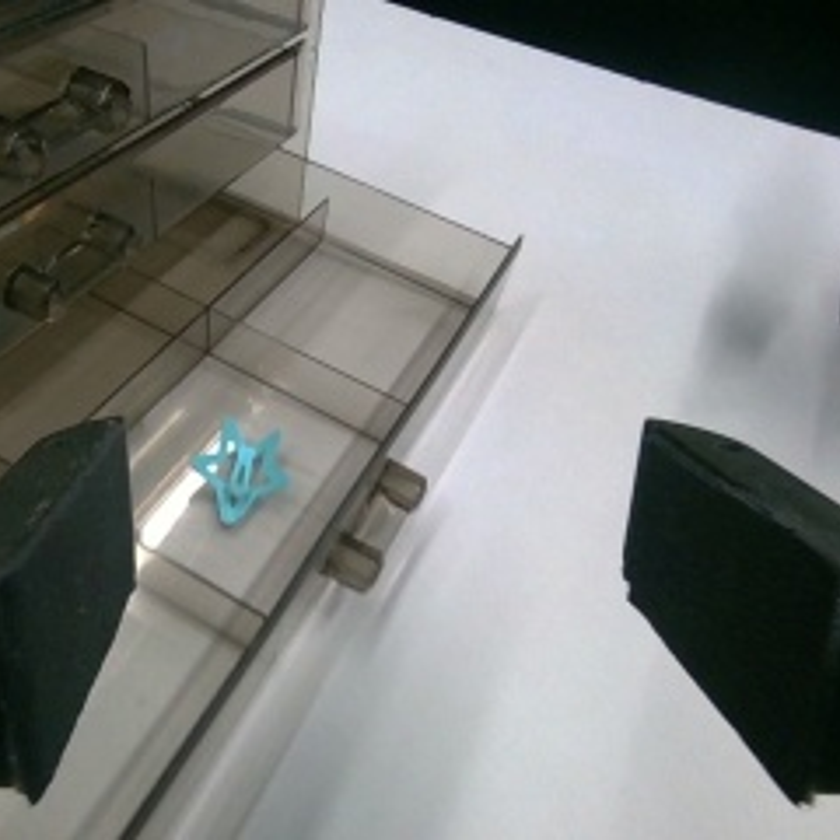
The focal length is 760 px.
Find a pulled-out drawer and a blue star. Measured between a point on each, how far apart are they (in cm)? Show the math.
Pulled-out drawer: at (369, 376), depth ≈ 23.2 cm
Blue star: at (243, 474), depth ≈ 19.9 cm
Offset in the image plane ≈ 4.5 cm
Depth offset = 23.2 - 19.9 = 3.3 cm
Total distance = sqrt(offset in the image plane^2 + depth offset^2) = sqrt(4.5^2 + 3.3^2) = 5.6 cm
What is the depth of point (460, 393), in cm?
23.3
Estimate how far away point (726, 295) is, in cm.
28.3
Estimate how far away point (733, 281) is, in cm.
28.9
